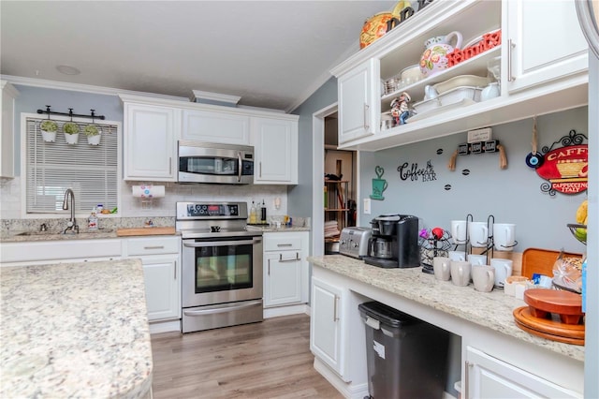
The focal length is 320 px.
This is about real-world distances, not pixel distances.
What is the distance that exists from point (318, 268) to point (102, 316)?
1572mm

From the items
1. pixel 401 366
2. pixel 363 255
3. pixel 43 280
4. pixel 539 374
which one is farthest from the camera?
pixel 363 255

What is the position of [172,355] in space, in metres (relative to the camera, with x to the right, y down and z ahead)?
(-1.03, 1.27, 2.63)

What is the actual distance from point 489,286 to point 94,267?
1.85m

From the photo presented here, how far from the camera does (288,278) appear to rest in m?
3.59

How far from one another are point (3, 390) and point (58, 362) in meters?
0.10

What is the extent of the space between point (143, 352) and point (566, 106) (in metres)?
1.74

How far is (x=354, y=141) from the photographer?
2270 mm

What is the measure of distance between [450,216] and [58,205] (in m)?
3.70

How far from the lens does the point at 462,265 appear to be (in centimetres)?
155

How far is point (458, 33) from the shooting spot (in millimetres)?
1679

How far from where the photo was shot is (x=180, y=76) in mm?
3271

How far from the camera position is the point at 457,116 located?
1566mm

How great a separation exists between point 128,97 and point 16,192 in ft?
4.84

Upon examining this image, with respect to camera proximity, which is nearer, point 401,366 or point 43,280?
point 43,280

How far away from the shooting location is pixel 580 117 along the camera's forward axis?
1.36 metres

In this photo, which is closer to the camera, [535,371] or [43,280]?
[535,371]

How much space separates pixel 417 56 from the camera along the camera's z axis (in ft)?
6.73

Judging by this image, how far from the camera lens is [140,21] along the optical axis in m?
2.33

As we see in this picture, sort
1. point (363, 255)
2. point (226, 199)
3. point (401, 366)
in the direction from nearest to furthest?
point (401, 366) → point (363, 255) → point (226, 199)

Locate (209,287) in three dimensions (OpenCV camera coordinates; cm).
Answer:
(-90, 87, 322)

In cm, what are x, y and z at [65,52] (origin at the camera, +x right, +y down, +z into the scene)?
(-200, -125, 277)

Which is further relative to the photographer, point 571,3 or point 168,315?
point 168,315
